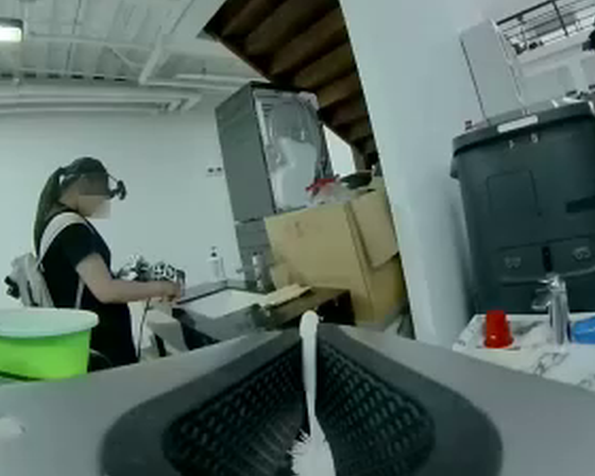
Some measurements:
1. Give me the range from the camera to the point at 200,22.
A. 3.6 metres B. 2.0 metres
B. 2.0 metres
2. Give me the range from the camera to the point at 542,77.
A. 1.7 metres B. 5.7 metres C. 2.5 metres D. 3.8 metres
D. 3.8 metres
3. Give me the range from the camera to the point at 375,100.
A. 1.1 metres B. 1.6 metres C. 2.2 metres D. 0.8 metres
A. 1.1 metres
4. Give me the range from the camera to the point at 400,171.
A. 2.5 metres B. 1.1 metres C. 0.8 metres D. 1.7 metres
B. 1.1 metres
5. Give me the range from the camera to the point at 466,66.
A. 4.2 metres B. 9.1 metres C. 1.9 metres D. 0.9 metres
C. 1.9 metres
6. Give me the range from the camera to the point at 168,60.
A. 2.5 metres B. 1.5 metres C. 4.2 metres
A. 2.5 metres
